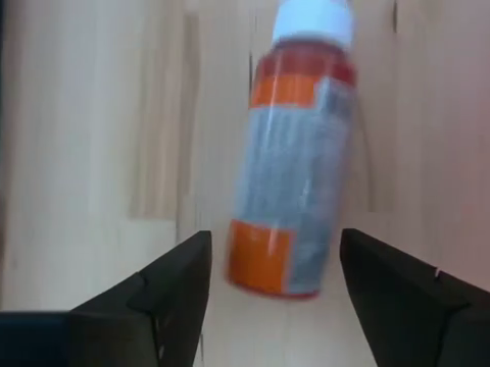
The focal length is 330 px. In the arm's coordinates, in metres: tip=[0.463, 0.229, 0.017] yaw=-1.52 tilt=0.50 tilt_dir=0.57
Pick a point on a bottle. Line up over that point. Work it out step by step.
Bottle: pixel (283, 223)
Where the gripper would land: (280, 244)
Error right in the image ≈ 0.003 m
Error up in the image ≈ 0.008 m
Image right, in the arm's axes = (cos(yaw), sin(yaw)) = (cos(-1.52), sin(-1.52)) = (0.051, -0.999)
Image up, in the arm's axes = (-sin(yaw), cos(yaw)) = (0.999, 0.051)
Move = error right · image right + error up · image up = 0.003 · (0.051, -0.999) + 0.008 · (0.999, 0.051) = (0.008, -0.003) m
Goal = tip + move = (0.463, 0.229) + (0.008, -0.003) = (0.471, 0.226) m
Distance to move = √(0.008² + (-0.003)²) = 0.009 m
Lined up before the move (within 0.02 m)? 0.009 < 0.02, so yes
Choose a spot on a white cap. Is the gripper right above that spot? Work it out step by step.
White cap: pixel (320, 19)
Where the gripper would land: (280, 244)
Error right in the image ≈ 0.016 m
Error up in the image ≈ 0.069 m
Image right, in the arm's axes = (cos(yaw), sin(yaw)) = (cos(-1.52), sin(-1.52)) = (0.051, -0.999)
Image up, in the arm's axes = (-sin(yaw), cos(yaw)) = (0.999, 0.051)
Move = error right · image right + error up · image up = 0.016 · (0.051, -0.999) + 0.069 · (0.999, 0.051) = (0.070, -0.012) m
Goal = tip + move = (0.463, 0.229) + (0.070, -0.012) = (0.533, 0.217) m
Distance to move = √(0.070² + (-0.012)²) = 0.071 m
Lined up (within 0.02 m)? 0.071 ≥ 0.02, so no
